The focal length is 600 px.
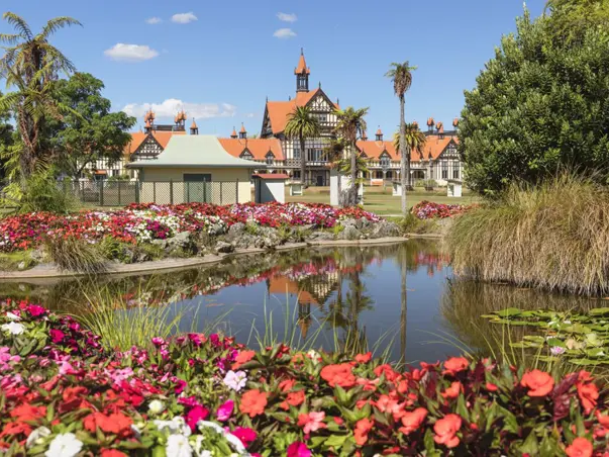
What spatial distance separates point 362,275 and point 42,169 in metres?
10.1

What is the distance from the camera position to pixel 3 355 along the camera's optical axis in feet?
11.6

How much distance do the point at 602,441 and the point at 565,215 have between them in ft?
26.2

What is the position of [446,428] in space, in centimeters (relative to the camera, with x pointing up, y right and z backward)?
(-78, 56, -235)

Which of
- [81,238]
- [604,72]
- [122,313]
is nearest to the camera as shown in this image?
[122,313]

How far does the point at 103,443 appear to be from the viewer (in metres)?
2.22

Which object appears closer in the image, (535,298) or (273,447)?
(273,447)

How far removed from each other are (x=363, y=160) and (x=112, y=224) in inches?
1192

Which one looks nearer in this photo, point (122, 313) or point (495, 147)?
point (122, 313)

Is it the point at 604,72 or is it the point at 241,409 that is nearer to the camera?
the point at 241,409

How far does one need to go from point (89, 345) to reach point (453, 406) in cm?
343

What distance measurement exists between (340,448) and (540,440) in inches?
34.2

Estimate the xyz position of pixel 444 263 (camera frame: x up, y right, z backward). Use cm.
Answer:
(-82, 332, -1411)

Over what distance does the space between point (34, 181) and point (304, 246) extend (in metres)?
7.95

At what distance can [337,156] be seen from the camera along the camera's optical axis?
56.1 metres

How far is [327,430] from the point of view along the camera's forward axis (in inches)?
110

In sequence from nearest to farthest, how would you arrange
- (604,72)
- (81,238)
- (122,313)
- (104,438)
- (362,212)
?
(104,438) < (122,313) < (604,72) < (81,238) < (362,212)

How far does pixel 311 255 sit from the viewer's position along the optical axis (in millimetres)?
16376

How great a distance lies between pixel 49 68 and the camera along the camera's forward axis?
714 inches

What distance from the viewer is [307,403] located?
2.96m

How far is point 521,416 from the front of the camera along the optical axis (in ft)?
8.58

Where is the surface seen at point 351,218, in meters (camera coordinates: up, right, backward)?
(0.34, 1.71, -21.43)

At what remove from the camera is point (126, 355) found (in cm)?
407
